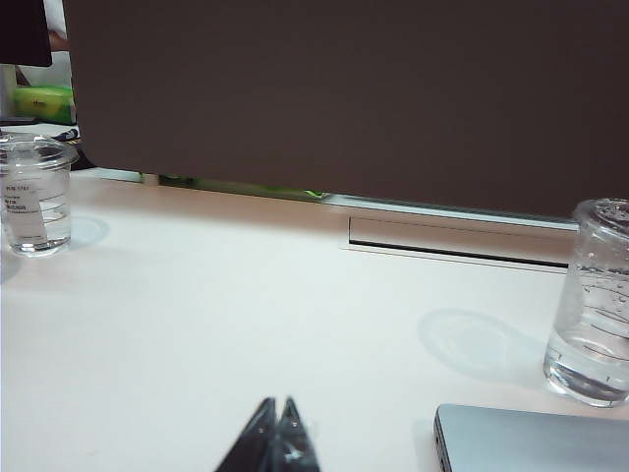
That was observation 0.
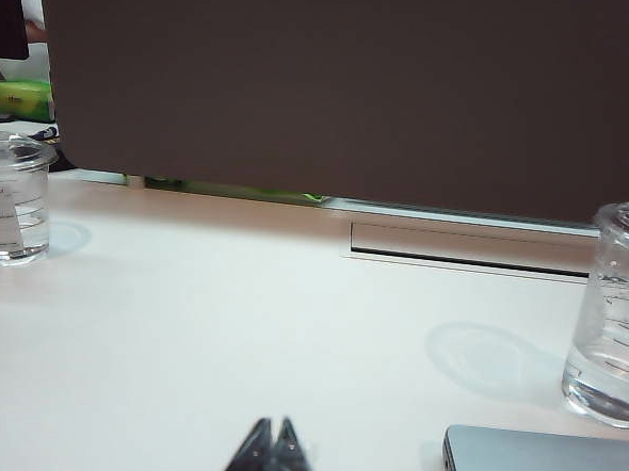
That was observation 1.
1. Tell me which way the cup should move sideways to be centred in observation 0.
right
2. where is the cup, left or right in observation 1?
left
